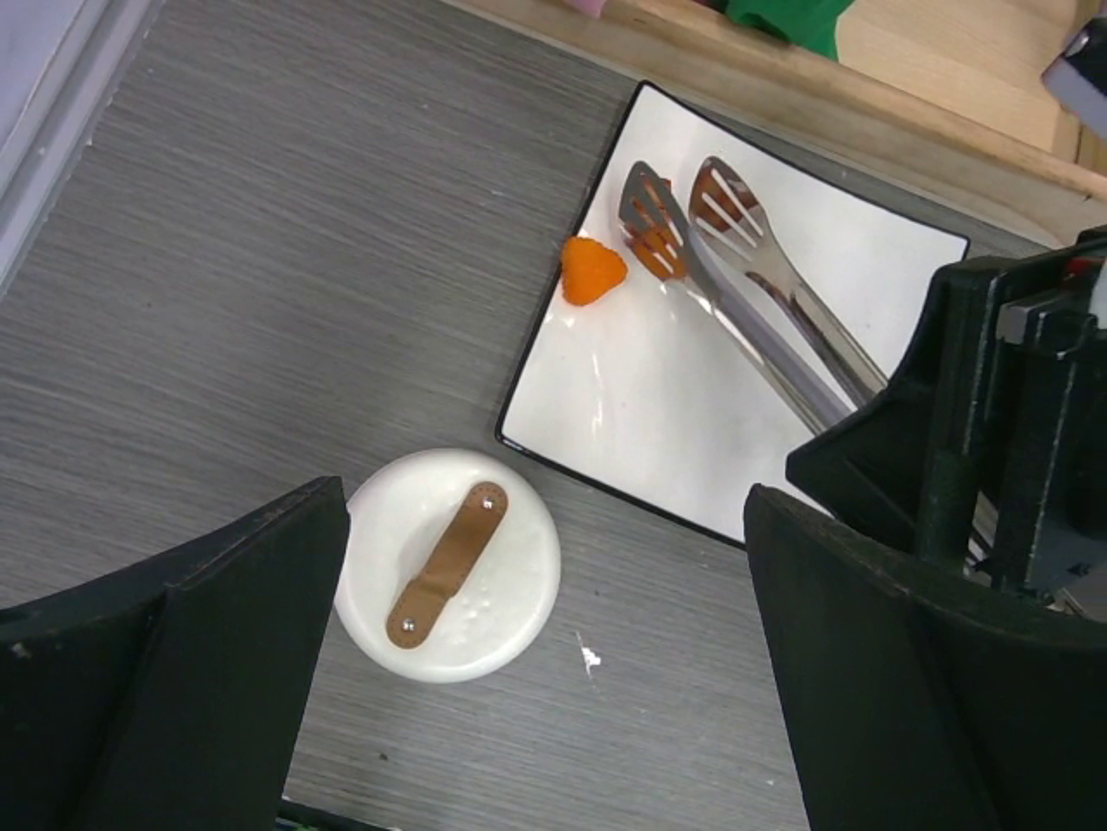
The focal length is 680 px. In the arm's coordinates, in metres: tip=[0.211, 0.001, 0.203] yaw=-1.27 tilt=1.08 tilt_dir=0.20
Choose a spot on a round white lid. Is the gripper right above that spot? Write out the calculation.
Round white lid: pixel (405, 506)
Going straight down, the gripper lands at: (479, 521)
Gap right in the image ≈ -0.033 m
Gap up in the image ≈ 0.006 m
Image right, in the arm's axes = (cos(yaw), sin(yaw)) = (cos(-1.27), sin(-1.27)) = (0.296, -0.955)
Image up, in the arm's axes = (-sin(yaw), cos(yaw)) = (0.955, 0.296)
Move = gap right × image right + gap up × image up = -0.033 × (0.296, -0.955) + 0.006 × (0.955, 0.296) = (-0.004, 0.033) m
Goal = tip + move = (0.211, 0.001) + (-0.004, 0.033) = (0.207, 0.034) m
Length of the move = √((-0.004)² + 0.033²) = 0.033 m
Lined up (within 0.02 m)? 0.033 ≥ 0.02, so no
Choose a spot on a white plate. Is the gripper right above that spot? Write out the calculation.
White plate: pixel (635, 397)
Going straight down, the gripper lands at: (479, 521)
Gap right in the image ≈ 0.078 m
Gap up in the image ≈ 0.064 m
Image right, in the arm's axes = (cos(yaw), sin(yaw)) = (cos(-1.27), sin(-1.27)) = (0.296, -0.955)
Image up, in the arm's axes = (-sin(yaw), cos(yaw)) = (0.955, 0.296)
Move = gap right × image right + gap up × image up = 0.078 × (0.296, -0.955) + 0.064 × (0.955, 0.296) = (0.084, -0.056) m
Goal = tip + move = (0.211, 0.001) + (0.084, -0.056) = (0.295, -0.055) m
Length of the move = √(0.084² + (-0.056)²) = 0.101 m
Lined up (within 0.02 m)? 0.101 ≥ 0.02, so no
